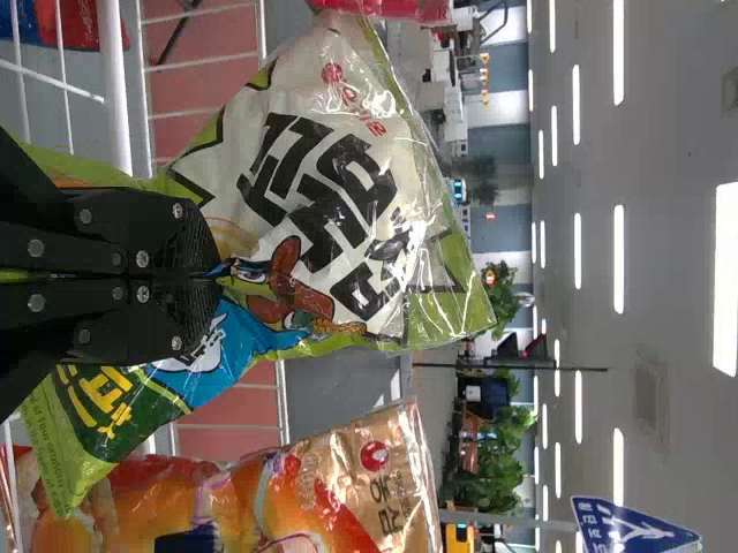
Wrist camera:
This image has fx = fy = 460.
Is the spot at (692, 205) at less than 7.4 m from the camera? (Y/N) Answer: Y.
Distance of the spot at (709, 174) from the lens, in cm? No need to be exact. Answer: Approx. 302 cm.
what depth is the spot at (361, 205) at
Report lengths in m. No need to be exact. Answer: Approx. 0.15 m.
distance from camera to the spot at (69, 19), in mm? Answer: Approx. 263 mm.
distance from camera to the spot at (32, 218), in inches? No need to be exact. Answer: Approx. 4 in.
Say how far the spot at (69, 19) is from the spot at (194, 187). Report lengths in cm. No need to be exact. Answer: Approx. 19 cm.
